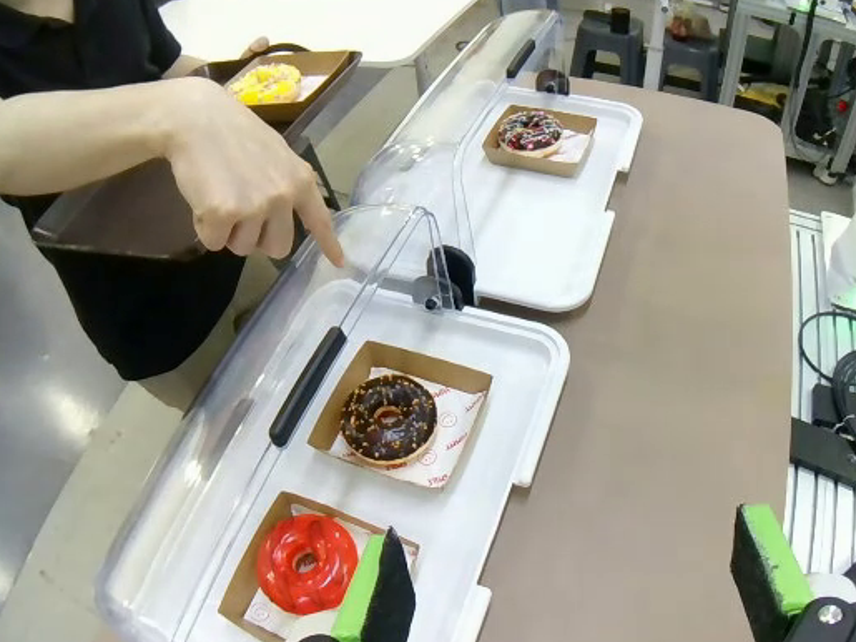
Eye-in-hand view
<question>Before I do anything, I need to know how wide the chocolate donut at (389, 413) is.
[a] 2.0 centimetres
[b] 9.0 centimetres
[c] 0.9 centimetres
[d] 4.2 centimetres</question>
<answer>[b]</answer>
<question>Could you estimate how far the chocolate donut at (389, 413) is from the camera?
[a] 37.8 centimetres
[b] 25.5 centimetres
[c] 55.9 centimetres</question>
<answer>[c]</answer>
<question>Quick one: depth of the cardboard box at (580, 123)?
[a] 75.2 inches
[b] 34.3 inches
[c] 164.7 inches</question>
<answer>[b]</answer>
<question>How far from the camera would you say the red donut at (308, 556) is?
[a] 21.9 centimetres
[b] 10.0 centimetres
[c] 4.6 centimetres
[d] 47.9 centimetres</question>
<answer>[d]</answer>
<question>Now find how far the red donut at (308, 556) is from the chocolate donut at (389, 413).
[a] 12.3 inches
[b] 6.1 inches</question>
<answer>[b]</answer>
